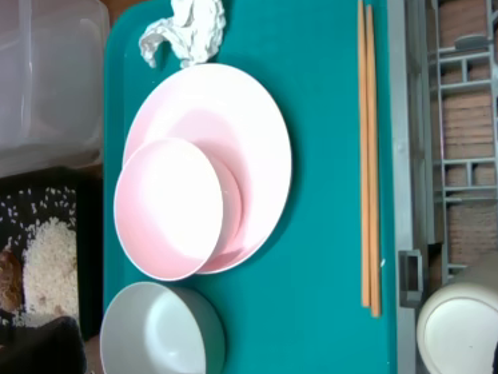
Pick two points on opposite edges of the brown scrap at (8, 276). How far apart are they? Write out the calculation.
Real size ~ 7.6 cm
Edges: (8, 246), (8, 311)
Size in the image = 311 - 246 = 65 px
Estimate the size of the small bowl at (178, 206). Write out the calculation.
Real size ~ 11.8 cm
Edges: (126, 254), (219, 161)
Size in the image = sqrt((219 - 126)**2 + (254 - 161)**2) = 132 px
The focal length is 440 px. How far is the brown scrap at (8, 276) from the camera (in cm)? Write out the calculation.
Distance from the camera = focal length * real size / size in the image = 440 * 7.6 / 65 = 51.4 cm
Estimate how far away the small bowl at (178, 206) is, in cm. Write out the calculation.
Distance from the camera = focal length * real size / size in the image = 440 * 11.8 / 132 = 39.3 cm
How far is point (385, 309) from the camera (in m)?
0.32
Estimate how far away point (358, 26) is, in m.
0.34
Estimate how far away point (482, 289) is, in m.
0.20
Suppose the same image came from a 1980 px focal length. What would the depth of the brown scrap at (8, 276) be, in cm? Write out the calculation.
Distance from the camera = focal length * real size / size in the image = 1980 * 7.6 / 65 = 231.5 cm
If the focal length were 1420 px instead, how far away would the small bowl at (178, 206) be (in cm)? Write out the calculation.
Distance from the camera = focal length * real size / size in the image = 1420 * 11.8 / 132 = 126.9 cm
